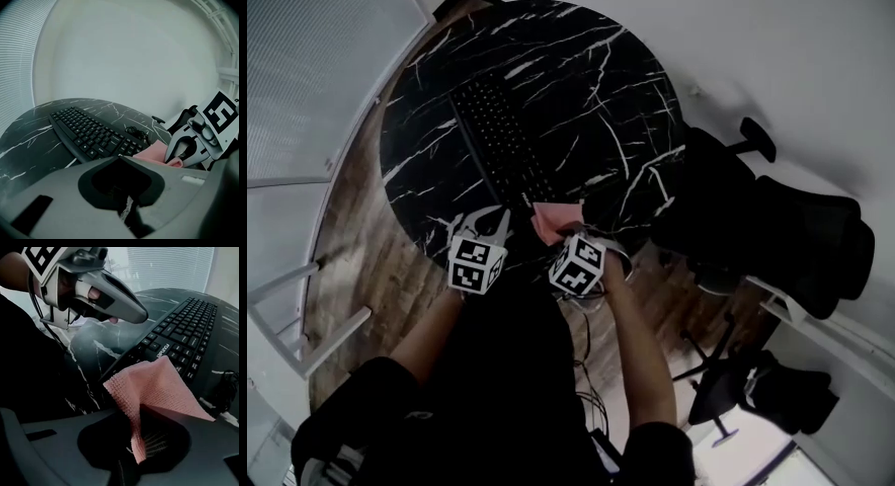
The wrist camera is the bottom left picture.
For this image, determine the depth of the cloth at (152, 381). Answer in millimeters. approximately 121 millimeters
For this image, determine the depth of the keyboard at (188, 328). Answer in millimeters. approximately 150 millimeters
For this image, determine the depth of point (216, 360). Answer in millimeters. approximately 103 millimeters
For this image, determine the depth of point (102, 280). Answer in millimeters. approximately 82 millimeters
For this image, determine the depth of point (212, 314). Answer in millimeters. approximately 150 millimeters
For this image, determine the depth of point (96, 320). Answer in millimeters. approximately 286 millimeters
